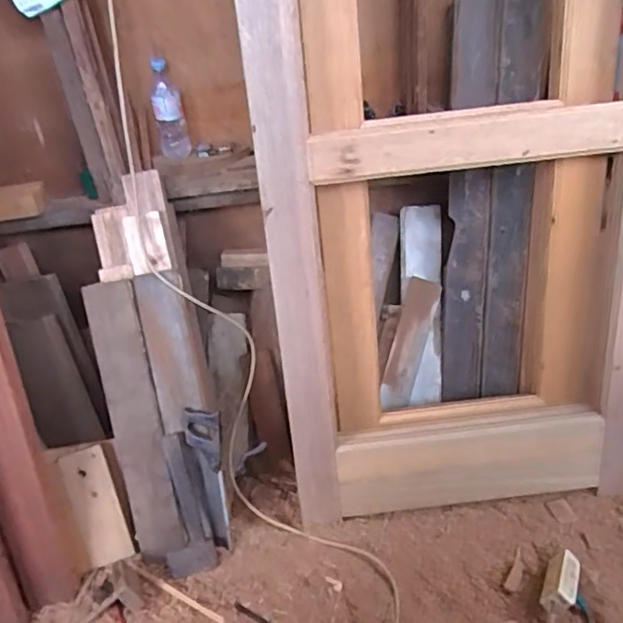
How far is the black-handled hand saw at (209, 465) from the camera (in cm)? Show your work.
Endpoints: (204, 410), (217, 544)
Physical size ≈ 32.2 cm
Apparent size = √((217 − 204)² + (544 − 410)²) = 135 px
Focal length ≈ 570 px
Depth = focal length × physical size ÷ apparent size = 570 × 32.2 ÷ 135 = 136.0 cm
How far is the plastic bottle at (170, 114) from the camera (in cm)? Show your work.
Endpoints: (155, 56), (179, 159)
Physical size ≈ 26.7 cm
Apparent size = √((179 − 155)² + (159 − 56)²) = 106 px
Depth = focal length × physical size ÷ apparent size = 570 × 26.7 ÷ 106 = 143.6 cm
